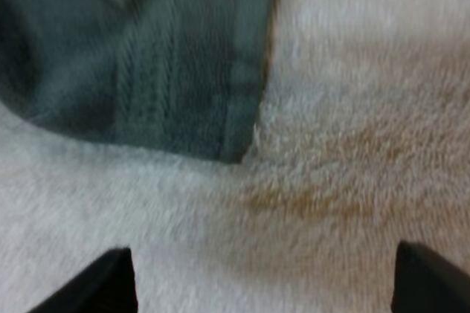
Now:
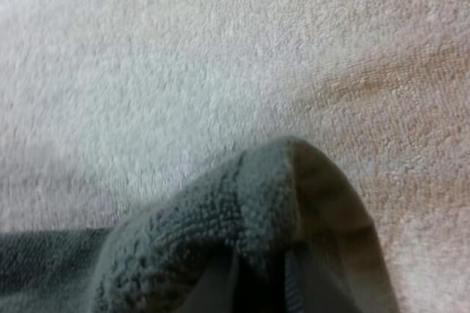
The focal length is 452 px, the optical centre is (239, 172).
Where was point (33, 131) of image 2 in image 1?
out of view
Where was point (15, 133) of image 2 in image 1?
out of view
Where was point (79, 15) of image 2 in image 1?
out of view
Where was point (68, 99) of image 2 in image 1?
out of view
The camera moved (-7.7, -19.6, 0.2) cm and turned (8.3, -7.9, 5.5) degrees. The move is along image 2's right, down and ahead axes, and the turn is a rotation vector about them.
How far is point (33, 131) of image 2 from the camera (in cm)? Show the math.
In image 1: out of view, so can't triangulate
Depth by eye ≈ 31.8 cm
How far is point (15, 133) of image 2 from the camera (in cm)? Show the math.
In image 1: out of view, so can't triangulate
Depth by eye ≈ 32.2 cm
